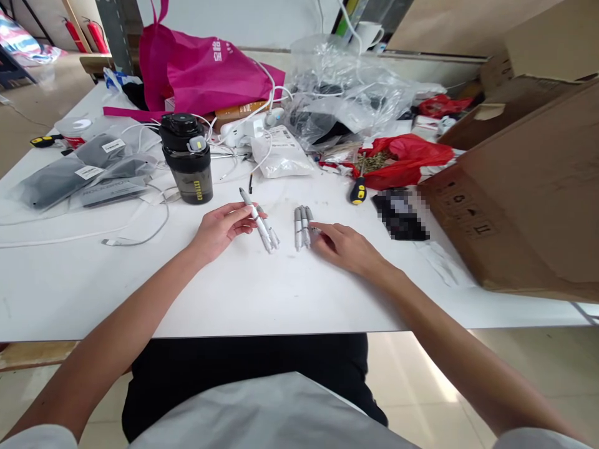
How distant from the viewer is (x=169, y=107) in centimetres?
48.9

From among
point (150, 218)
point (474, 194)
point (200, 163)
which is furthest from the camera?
point (474, 194)

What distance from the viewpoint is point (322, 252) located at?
41.4 centimetres

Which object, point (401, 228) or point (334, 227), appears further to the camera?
point (401, 228)

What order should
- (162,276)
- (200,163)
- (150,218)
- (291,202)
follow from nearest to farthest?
(162,276)
(200,163)
(150,218)
(291,202)

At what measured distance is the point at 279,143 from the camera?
543 millimetres

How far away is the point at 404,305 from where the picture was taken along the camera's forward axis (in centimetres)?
38.2

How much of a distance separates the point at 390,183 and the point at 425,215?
0.429 feet

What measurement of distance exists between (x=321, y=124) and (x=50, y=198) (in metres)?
0.704

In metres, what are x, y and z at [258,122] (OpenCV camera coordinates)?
(-0.109, -0.362, 0.522)

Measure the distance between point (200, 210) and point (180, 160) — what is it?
155 mm

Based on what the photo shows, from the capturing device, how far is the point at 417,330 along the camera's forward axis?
38.5 cm

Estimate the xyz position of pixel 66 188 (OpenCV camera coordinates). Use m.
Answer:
(-0.501, -0.107, 0.297)

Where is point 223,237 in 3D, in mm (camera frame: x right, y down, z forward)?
(-119, 26, 290)

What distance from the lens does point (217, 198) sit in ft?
1.462

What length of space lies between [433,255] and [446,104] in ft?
2.825

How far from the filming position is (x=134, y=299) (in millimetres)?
218

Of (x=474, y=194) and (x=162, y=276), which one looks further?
(x=474, y=194)

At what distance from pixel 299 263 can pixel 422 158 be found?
1.397ft

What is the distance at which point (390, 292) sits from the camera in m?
0.390

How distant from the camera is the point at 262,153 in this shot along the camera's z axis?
0.520 meters

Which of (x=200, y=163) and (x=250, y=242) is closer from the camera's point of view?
(x=200, y=163)

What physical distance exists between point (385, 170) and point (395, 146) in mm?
171
